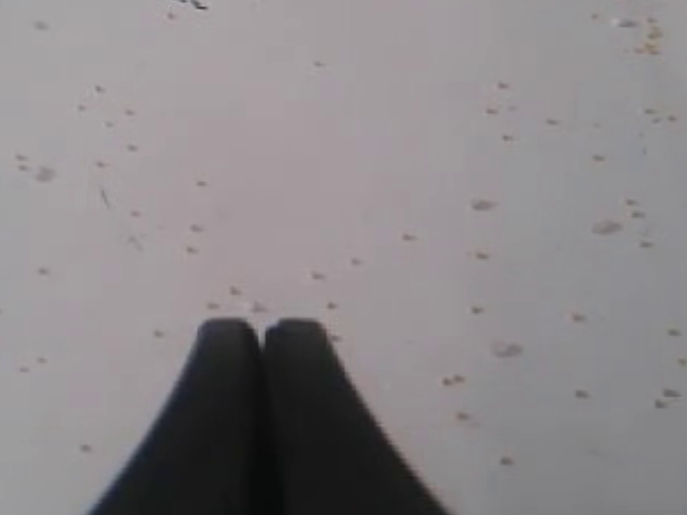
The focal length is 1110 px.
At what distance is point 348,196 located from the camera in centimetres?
27.1

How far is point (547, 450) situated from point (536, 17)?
0.396ft

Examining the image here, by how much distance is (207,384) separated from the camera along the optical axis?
101 millimetres

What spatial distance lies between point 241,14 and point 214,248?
0.254 ft

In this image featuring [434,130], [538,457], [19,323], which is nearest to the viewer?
[538,457]

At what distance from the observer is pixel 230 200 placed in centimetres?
27.1

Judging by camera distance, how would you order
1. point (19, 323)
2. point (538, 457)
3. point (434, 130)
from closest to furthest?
point (538, 457) < point (19, 323) < point (434, 130)

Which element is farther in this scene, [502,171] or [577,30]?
[577,30]

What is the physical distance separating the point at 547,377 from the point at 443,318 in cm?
2.5

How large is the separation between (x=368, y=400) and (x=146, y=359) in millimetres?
50

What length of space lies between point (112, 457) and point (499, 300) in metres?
0.090

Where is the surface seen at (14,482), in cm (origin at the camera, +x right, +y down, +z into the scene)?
(-6.8, 4.6, 23.6)

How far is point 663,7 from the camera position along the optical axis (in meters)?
0.299

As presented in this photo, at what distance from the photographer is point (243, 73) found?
0.964 feet

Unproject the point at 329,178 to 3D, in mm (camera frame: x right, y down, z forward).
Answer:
(-3, -19, 274)

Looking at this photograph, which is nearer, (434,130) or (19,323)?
(19,323)

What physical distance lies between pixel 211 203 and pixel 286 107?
35mm

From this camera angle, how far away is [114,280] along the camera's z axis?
0.857ft

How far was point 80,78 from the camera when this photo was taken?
0.295 meters

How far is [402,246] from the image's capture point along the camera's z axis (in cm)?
26.3

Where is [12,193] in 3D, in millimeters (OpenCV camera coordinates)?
(-83, -15, 275)

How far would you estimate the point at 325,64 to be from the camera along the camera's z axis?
294mm

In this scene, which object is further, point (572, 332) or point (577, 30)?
point (577, 30)
